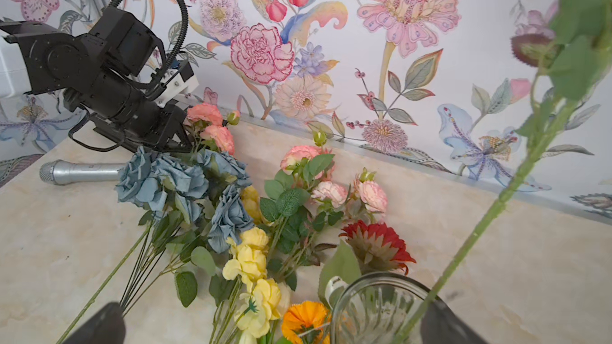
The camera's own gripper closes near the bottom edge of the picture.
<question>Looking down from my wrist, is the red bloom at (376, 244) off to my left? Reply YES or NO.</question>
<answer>NO</answer>
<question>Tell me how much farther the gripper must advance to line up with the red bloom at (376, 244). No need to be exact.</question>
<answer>~27 centimetres</answer>
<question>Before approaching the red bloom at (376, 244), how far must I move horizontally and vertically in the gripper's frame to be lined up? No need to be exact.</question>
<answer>right 15 centimetres and down 22 centimetres</answer>
